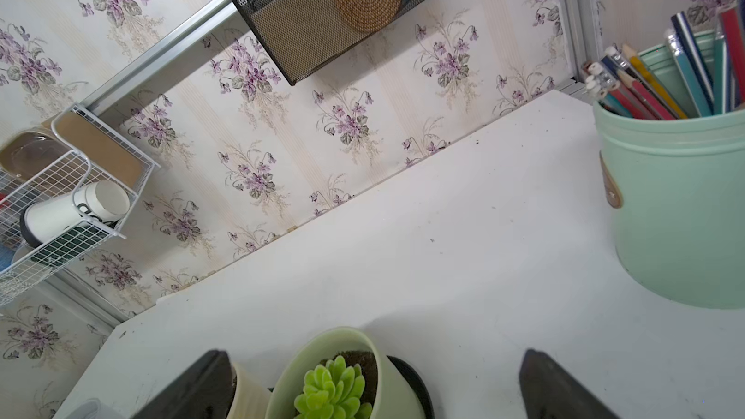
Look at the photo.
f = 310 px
[request] Checking alignment with the green succulent: does the arm go left or right?
[reply] left
[request] Am I, at my fingertips, closer than 10 centimeters to the pencil cup at column 708, row 179?
[reply] no
[request] How far must you still advance to be level with the green succulent?
[reply] 6.9 centimeters
